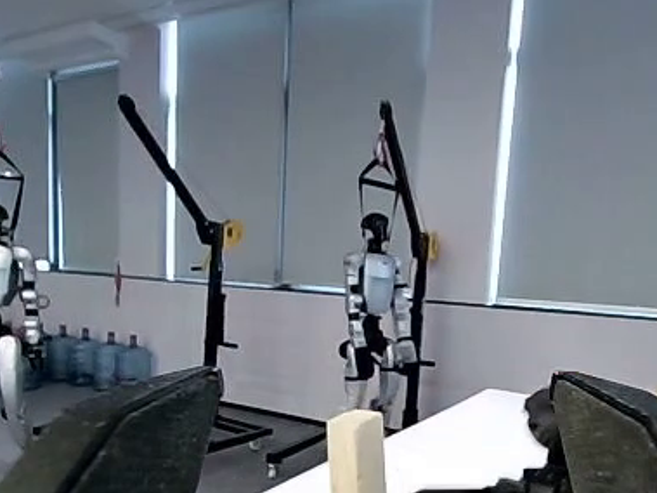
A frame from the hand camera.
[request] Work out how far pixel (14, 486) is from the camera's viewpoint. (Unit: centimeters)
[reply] 6.0 centimeters
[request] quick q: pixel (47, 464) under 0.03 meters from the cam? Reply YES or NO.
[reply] NO
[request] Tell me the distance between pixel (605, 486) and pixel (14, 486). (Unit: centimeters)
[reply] 7.5 centimeters
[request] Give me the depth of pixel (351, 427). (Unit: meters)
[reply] 0.247 meters
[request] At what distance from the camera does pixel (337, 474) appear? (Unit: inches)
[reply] 9.7 inches
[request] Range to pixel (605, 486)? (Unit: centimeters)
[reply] 6.8 centimeters
